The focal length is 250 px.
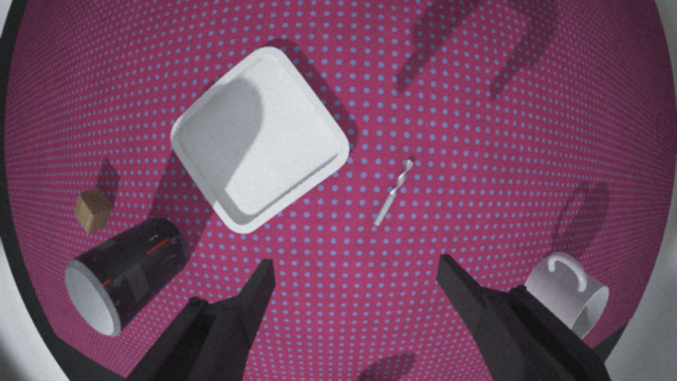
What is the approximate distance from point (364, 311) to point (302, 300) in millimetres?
67

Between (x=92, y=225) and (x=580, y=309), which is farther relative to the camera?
(x=92, y=225)

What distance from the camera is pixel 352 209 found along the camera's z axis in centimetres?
22.2

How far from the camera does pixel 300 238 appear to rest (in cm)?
22.6

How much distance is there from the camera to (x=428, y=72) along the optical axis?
0.654 feet

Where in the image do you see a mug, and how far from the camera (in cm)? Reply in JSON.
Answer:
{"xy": [568, 292], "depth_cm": 17.9}

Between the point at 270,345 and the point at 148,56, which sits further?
the point at 270,345

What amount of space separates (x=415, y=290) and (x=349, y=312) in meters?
0.072

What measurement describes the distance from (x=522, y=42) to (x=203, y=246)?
0.403 m

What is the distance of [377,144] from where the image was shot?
21.1 centimetres

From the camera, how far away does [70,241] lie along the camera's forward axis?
221 mm

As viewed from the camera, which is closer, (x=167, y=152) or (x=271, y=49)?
(x=271, y=49)

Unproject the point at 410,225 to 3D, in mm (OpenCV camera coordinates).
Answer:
(67, 33, 226)

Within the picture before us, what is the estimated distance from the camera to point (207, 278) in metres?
0.232

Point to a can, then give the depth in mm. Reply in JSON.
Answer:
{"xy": [125, 273], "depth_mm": 130}

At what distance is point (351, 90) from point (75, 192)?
0.376 m

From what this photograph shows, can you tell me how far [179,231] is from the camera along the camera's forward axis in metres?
0.216

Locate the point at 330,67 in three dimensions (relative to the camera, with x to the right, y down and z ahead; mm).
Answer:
(-7, -105, 197)

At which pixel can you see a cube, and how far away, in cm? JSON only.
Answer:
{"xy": [93, 210], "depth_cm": 18.3}

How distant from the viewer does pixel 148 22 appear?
17.6cm

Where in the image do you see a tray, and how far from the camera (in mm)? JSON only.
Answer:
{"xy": [258, 140], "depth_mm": 204}
